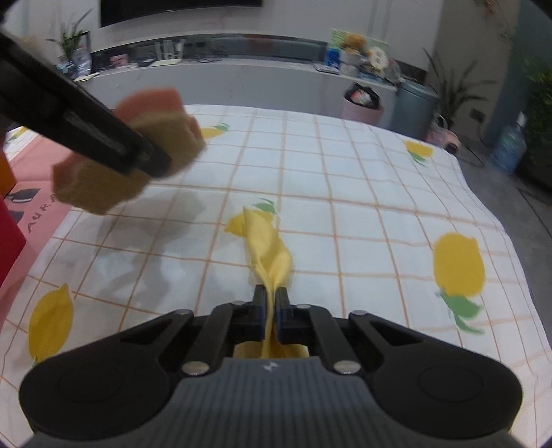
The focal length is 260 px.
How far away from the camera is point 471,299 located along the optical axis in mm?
176

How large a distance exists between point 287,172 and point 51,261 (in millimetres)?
253

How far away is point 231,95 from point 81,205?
4.901 feet

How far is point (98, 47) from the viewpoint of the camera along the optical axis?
1256mm

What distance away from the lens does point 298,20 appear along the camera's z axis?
3.983 ft

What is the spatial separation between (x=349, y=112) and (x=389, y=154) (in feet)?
3.058

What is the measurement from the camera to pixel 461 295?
0.585 ft

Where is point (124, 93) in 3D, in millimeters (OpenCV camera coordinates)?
(-995, -945, 1344)

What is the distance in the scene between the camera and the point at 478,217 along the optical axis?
0.854 ft

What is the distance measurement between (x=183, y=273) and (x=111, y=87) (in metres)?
1.840

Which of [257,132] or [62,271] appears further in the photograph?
[257,132]

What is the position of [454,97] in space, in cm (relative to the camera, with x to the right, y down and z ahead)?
(123.9, -92.9, 125.6)

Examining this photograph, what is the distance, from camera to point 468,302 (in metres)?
0.174

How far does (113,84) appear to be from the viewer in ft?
4.235

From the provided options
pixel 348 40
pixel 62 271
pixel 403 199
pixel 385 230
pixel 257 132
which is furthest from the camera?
pixel 348 40

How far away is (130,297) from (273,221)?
130 mm

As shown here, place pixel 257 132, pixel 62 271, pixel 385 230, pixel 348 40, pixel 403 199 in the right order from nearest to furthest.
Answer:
pixel 62 271 < pixel 385 230 < pixel 403 199 < pixel 257 132 < pixel 348 40

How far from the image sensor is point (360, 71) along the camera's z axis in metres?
1.326

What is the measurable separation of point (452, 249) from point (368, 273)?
0.112 metres

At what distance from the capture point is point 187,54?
1373 millimetres

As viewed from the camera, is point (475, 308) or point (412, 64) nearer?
point (475, 308)

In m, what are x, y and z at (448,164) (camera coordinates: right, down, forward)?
(0.297, -0.116, 0.352)

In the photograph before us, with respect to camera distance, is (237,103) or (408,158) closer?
(408,158)
